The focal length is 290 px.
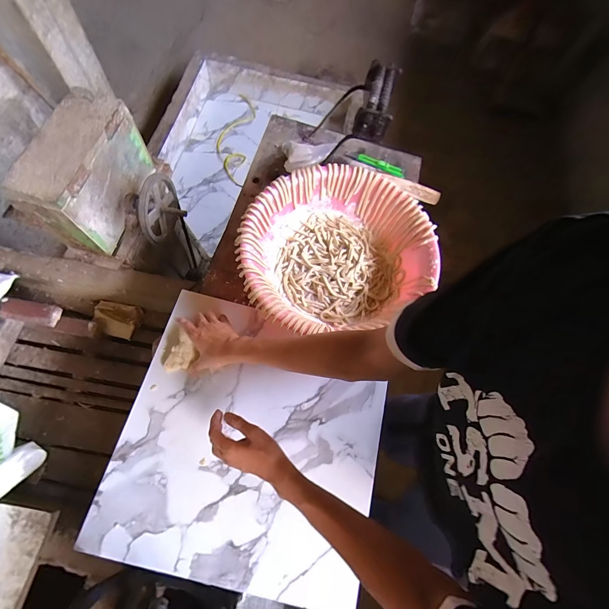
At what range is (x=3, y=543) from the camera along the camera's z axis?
25.25 inches

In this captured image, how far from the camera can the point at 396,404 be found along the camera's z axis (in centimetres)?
67.4

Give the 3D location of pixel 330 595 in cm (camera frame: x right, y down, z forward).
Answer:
(4.5, 50.7, 50.1)

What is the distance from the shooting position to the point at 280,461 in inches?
16.79

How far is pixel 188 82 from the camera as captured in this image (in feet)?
5.603

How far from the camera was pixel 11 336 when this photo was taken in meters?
0.841

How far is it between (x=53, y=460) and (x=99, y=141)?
2.964 ft

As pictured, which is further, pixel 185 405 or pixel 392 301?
pixel 392 301

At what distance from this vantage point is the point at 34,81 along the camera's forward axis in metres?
1.236

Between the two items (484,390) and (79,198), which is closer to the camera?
(484,390)

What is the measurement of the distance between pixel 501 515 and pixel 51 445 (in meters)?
1.139

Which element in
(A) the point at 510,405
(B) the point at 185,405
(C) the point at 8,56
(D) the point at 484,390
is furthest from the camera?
(C) the point at 8,56

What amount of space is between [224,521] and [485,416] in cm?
48.6

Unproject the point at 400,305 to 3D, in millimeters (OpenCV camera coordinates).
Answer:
(208, 3, 628)

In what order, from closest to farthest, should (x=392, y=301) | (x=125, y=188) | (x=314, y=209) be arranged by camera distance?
(x=392, y=301) < (x=314, y=209) < (x=125, y=188)

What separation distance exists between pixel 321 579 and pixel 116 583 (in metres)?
0.371

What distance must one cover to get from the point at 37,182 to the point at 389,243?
2.658ft

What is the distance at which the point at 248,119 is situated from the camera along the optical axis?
199.9cm

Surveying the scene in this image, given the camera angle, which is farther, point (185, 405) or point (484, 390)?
point (185, 405)

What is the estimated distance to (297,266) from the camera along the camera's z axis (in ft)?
2.279

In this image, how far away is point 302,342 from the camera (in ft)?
1.506

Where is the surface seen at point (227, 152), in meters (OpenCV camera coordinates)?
(-0.500, -0.984, 1.863)

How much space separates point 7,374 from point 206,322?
839 mm
